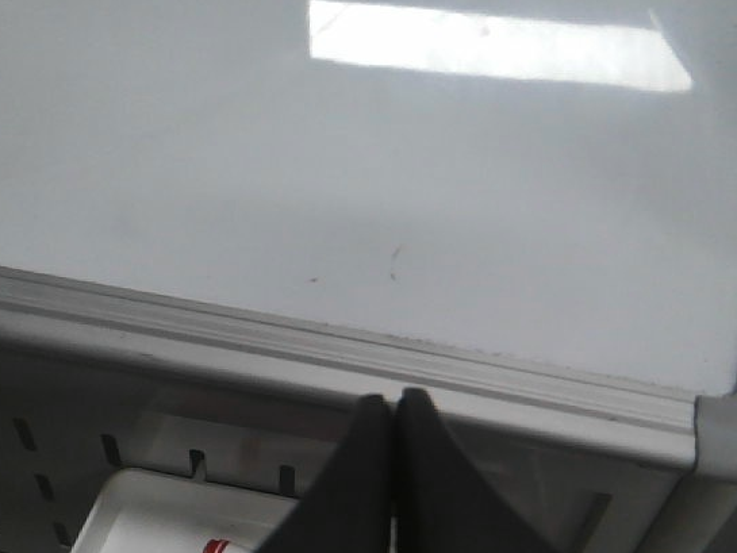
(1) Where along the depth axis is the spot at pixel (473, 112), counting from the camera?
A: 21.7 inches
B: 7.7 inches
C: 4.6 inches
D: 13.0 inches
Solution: B
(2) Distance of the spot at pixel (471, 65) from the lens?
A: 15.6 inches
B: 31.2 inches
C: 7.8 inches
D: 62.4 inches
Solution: C
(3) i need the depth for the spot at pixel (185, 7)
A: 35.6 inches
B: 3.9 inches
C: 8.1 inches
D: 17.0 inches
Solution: C
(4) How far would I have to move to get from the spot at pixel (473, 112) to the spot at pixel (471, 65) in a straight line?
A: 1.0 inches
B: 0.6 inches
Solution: B
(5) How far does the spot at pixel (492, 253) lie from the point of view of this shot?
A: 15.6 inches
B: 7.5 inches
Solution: B
